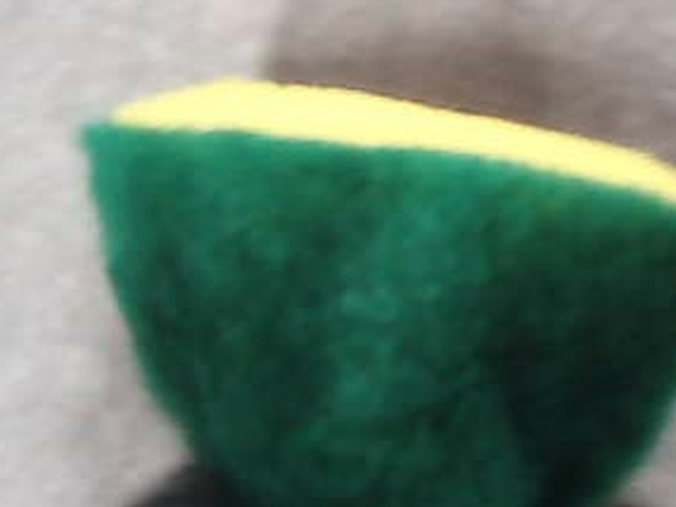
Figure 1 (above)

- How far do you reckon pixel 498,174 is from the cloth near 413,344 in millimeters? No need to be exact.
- 21mm
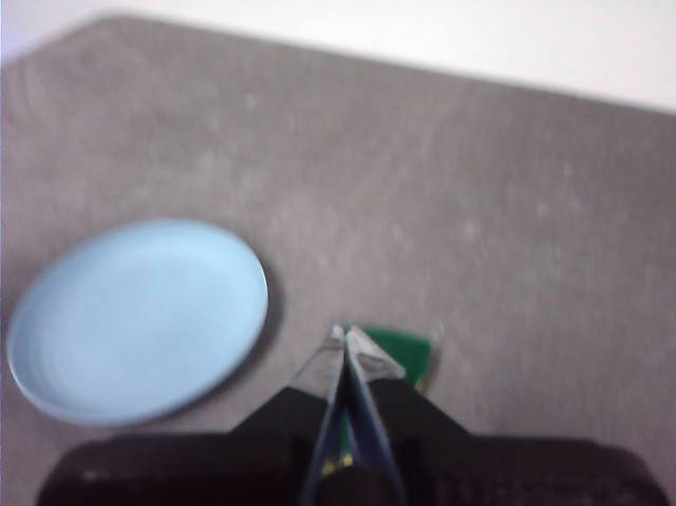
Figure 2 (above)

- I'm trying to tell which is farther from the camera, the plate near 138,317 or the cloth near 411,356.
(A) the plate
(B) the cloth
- A
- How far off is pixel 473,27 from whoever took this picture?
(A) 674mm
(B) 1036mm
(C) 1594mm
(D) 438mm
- A
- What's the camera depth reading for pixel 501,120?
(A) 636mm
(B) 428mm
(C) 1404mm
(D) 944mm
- A
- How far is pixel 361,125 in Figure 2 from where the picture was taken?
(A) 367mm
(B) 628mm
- B
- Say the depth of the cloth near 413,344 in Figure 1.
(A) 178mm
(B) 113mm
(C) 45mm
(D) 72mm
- B
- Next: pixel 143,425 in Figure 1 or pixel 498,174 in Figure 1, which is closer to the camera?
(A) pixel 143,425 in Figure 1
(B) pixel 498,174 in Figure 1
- B
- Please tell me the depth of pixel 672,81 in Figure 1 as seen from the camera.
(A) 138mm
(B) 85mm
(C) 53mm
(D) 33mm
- A
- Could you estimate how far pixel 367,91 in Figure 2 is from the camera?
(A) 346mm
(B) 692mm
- B
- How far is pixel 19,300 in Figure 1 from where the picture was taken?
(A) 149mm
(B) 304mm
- A
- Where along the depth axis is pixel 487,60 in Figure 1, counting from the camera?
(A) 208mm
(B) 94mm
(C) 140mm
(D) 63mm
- C
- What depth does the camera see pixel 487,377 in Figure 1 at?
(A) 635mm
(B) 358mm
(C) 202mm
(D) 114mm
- D
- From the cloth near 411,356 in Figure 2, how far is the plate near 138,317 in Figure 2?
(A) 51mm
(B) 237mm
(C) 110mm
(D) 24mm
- B
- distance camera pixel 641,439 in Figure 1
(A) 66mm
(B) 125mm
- B
